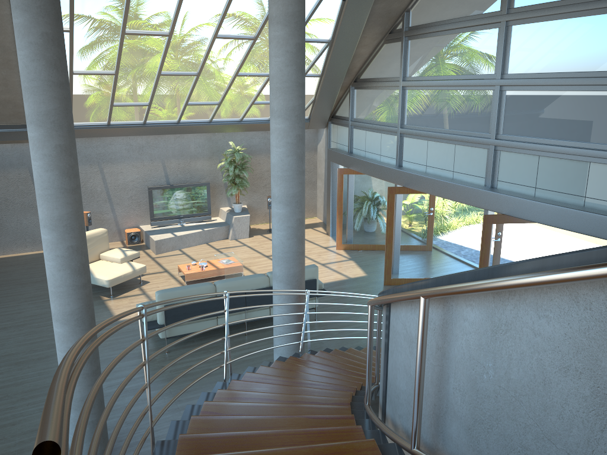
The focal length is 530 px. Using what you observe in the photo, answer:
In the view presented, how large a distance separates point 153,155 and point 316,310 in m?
6.59

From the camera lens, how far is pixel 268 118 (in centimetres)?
1308

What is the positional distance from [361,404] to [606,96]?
17.0ft

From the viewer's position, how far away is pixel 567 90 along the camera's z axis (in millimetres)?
6875

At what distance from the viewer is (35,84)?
441cm

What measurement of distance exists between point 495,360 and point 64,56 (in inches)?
170

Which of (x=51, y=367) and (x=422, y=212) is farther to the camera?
(x=422, y=212)

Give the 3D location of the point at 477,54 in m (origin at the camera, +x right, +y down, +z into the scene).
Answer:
(2.71, -2.70, 8.19)

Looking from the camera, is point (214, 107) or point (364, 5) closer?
point (364, 5)

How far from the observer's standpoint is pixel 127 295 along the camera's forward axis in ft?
32.4

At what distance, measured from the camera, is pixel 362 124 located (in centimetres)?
1177

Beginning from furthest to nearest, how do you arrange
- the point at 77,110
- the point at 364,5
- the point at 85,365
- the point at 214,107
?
the point at 214,107
the point at 77,110
the point at 364,5
the point at 85,365

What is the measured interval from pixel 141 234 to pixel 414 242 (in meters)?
7.09

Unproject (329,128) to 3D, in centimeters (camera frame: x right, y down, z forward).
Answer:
(71, -268, 1419)

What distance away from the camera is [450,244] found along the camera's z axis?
10256 millimetres

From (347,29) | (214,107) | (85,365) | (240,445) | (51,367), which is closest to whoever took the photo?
(240,445)

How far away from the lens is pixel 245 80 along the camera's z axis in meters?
10.9

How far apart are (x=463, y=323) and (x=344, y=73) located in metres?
10.1

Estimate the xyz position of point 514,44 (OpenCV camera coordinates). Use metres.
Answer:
(3.03, -2.62, 7.53)

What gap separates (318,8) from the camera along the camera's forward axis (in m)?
9.00

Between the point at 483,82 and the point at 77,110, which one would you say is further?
the point at 77,110

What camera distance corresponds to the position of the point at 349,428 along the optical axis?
2.80m

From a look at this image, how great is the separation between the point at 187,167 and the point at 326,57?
5.03 m
